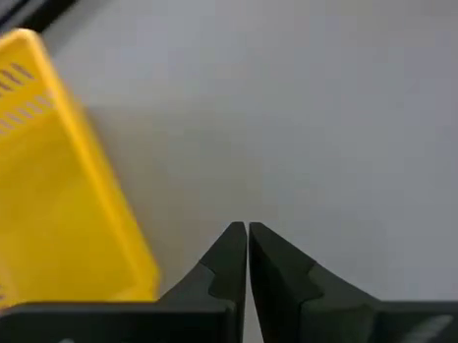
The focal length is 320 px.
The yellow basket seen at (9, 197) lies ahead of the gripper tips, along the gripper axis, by 8.7 centimeters.
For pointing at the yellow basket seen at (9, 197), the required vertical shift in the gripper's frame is down.
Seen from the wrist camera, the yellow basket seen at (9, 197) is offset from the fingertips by 14.2 centimeters to the left.
